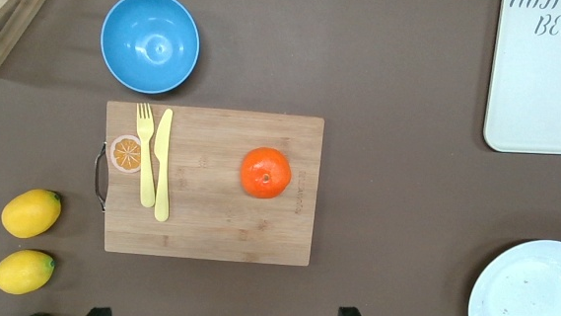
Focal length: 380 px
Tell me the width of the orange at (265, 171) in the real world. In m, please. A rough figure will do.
Probably around 0.07 metres.
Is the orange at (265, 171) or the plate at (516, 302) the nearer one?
That would be the orange.
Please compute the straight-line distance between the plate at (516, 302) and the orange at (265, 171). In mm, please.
~491 millimetres
